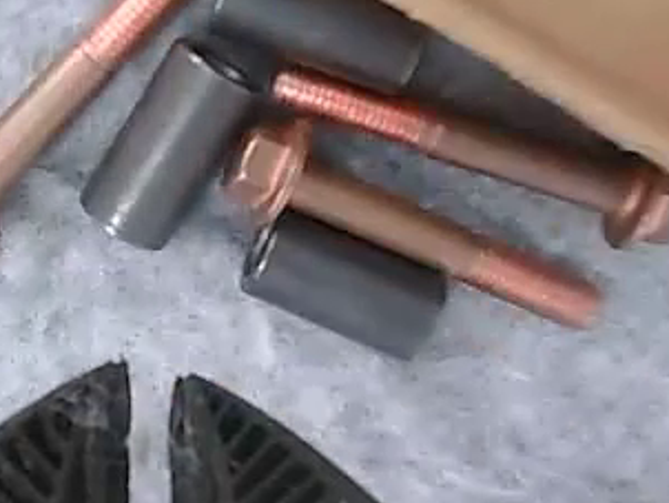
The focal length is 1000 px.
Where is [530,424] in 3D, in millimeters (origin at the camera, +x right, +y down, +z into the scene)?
(39, 35, 207)

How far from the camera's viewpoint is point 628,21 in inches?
7.18

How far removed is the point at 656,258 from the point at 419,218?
0.048 m

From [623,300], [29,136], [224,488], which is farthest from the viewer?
[623,300]

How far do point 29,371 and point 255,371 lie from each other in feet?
0.148

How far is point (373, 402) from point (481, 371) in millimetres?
22

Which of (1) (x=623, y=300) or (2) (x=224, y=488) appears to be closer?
(2) (x=224, y=488)

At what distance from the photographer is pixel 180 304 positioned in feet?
0.630

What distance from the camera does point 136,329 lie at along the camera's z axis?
193 mm

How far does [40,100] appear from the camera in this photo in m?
0.170

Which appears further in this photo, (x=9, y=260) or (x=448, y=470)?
(x=448, y=470)

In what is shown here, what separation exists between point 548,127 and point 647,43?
2.2cm

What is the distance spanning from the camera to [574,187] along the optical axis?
18.1 cm

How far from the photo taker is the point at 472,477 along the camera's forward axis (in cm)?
20.9

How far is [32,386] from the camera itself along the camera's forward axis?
0.195 metres

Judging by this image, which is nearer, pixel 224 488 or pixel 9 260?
pixel 224 488

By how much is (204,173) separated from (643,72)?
0.081m

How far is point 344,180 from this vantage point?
18.0 cm

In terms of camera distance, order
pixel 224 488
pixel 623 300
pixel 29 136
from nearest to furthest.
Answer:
pixel 224 488 < pixel 29 136 < pixel 623 300

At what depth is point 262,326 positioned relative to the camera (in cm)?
19.5

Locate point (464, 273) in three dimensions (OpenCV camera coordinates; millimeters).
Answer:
(24, 4, 188)

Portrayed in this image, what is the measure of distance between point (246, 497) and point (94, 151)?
0.298 feet

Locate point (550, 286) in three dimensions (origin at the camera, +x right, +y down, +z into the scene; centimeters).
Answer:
(4.0, 0.7, 19.0)
